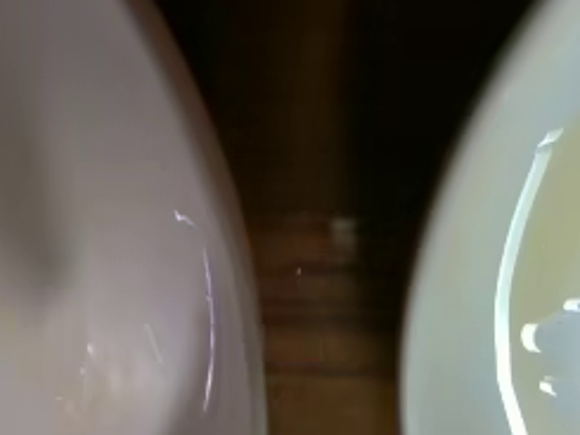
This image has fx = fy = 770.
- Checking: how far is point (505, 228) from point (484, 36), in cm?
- Looks like 2.9 cm.
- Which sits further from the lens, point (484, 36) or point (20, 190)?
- Point (20, 190) is deeper.
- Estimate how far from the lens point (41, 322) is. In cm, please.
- About 14.1 cm.
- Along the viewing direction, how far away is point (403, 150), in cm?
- 11.9 cm, roughly.
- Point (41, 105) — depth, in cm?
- 12.4 cm from the camera.
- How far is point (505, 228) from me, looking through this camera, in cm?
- Roughly 11.9 cm.
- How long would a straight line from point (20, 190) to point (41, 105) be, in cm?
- I get 1.7 cm.
